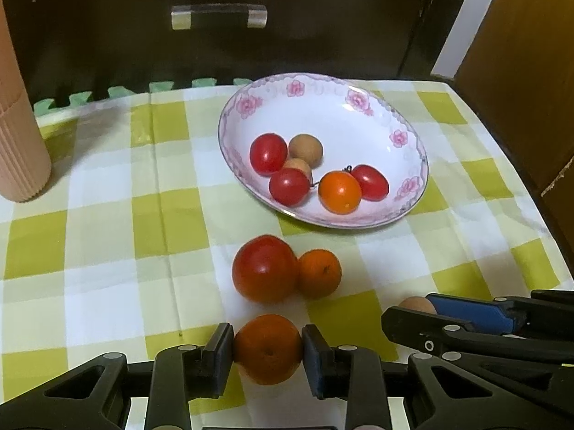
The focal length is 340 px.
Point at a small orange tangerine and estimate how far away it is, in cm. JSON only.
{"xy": [268, 350], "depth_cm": 13.8}
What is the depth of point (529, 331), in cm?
13.1
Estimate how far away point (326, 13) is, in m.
0.287
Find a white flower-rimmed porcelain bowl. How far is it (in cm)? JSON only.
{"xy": [363, 95], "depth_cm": 31.1}
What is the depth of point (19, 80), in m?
0.168
